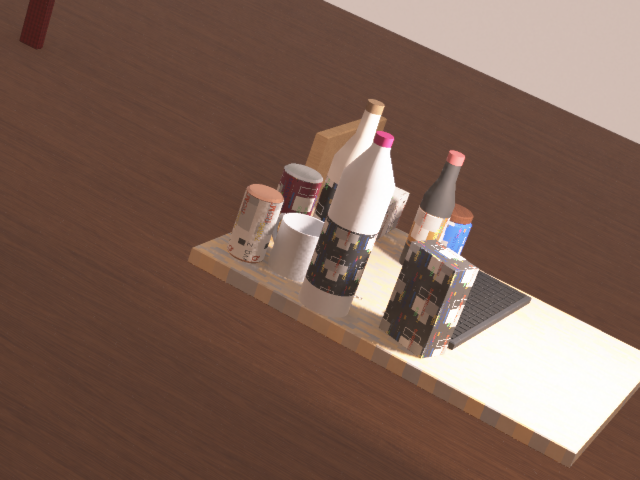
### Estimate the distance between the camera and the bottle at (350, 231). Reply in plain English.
Along the camera's viewing axis, the bottle at (350, 231) is 236 centimeters out.

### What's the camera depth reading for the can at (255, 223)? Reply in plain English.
Relative to the camera, the can at (255, 223) sits at a depth of 247 centimeters.

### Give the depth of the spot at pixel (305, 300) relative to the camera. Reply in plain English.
Seen from the camera, the spot at pixel (305, 300) lies at a depth of 242 centimeters.

